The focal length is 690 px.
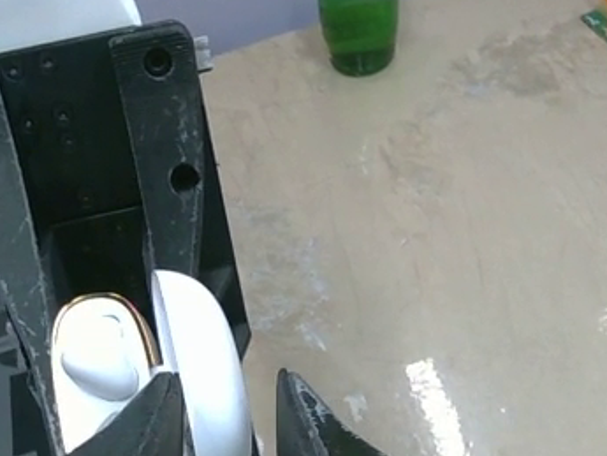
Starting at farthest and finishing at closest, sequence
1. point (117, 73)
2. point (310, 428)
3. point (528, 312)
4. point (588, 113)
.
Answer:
1. point (588, 113)
2. point (528, 312)
3. point (117, 73)
4. point (310, 428)

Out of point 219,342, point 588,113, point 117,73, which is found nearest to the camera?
point 219,342

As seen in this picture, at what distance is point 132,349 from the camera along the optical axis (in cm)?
15.0

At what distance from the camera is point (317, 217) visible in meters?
0.556

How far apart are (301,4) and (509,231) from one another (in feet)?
1.115

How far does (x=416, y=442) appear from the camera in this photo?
43.1 cm

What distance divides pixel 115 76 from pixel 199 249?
0.185ft

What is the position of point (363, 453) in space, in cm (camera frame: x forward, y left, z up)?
(9.5, -0.8, -3.1)

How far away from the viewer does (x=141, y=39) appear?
0.188 metres

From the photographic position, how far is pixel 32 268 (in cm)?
17.3

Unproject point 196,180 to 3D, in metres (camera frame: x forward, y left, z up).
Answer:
(0.189, 0.029, 0.013)

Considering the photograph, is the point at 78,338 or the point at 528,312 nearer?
the point at 78,338

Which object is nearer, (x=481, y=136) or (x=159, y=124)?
(x=159, y=124)

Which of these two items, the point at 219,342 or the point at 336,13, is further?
the point at 336,13

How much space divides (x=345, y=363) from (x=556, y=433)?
5.42 inches

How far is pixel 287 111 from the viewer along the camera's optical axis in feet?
2.093

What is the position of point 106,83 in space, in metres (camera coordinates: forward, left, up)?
(0.197, 0.056, 0.041)

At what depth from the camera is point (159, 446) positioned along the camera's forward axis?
3.82 inches

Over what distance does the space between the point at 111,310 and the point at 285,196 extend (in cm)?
42.4

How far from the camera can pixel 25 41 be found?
0.199 m

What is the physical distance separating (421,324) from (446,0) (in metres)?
0.362

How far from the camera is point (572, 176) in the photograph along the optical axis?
0.546m

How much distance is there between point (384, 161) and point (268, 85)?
0.493 ft
